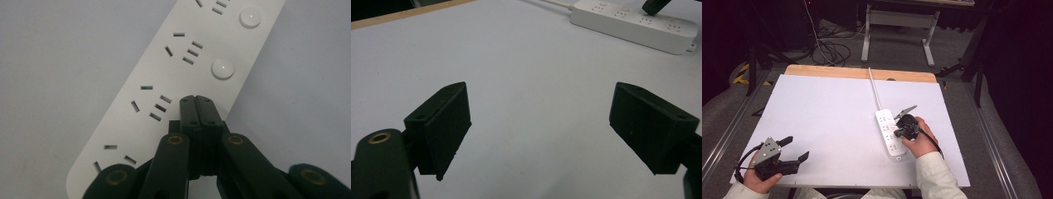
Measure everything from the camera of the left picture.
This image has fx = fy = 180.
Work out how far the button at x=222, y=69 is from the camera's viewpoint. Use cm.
I'd estimate 11.5 centimeters.

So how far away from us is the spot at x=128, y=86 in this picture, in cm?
The spot at x=128, y=86 sits about 11.5 centimeters away.

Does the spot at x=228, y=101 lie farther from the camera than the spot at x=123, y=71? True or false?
False.

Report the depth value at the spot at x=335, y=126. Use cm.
Approximately 14.3 centimeters.

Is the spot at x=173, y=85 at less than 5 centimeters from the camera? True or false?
False.

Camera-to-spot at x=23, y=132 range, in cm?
13.9 centimeters.

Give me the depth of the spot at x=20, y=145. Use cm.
13.7 centimeters, roughly.

